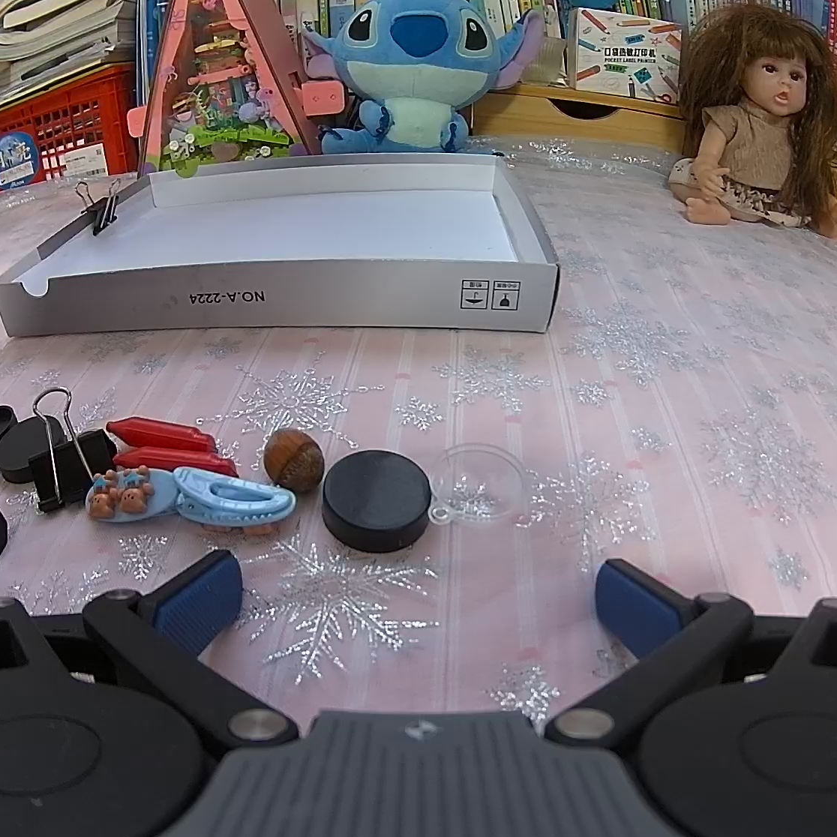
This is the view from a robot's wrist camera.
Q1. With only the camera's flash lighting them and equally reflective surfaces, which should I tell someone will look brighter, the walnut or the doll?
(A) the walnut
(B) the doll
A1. (A)

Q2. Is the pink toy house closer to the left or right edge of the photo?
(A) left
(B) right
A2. (A)

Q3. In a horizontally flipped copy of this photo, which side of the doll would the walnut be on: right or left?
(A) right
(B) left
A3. (A)

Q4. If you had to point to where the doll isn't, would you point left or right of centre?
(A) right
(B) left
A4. (B)

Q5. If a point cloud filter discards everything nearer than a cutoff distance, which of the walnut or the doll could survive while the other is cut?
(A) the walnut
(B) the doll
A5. (B)

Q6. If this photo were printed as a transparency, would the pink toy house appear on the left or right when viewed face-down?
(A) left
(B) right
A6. (B)

